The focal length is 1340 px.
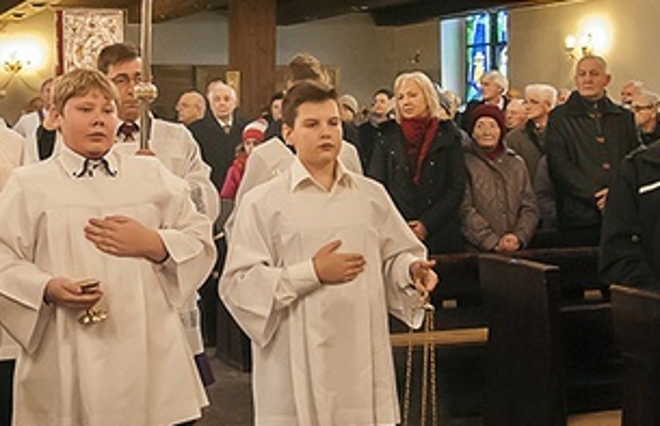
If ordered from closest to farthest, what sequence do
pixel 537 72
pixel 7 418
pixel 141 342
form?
pixel 141 342, pixel 7 418, pixel 537 72

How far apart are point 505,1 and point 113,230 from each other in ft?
41.2

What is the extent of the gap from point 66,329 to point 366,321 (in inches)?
36.3

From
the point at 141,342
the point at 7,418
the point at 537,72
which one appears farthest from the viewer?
the point at 537,72

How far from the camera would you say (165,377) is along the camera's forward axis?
3787mm

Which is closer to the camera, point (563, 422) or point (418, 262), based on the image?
point (418, 262)

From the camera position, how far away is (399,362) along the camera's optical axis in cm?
760

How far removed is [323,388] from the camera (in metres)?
3.94

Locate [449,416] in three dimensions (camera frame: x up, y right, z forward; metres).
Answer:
(-1.09, 0.64, 7.32)

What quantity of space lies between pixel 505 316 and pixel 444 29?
44.6ft

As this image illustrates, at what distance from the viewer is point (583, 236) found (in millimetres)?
7831

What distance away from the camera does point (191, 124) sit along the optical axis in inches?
356

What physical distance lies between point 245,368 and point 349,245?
4433 millimetres

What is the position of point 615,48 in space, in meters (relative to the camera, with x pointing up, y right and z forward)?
(1.78, 3.08, 14.55)

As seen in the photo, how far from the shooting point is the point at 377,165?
7145 mm

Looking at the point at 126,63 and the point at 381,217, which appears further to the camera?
the point at 126,63

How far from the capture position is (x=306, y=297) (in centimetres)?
406

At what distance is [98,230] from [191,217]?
1.20 ft

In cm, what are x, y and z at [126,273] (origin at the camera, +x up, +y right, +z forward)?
(-17, -58, 379)

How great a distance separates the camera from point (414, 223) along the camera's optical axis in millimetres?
6943

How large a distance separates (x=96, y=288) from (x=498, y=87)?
630cm

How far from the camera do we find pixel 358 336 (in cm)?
406

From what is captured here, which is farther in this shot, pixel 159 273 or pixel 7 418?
pixel 7 418
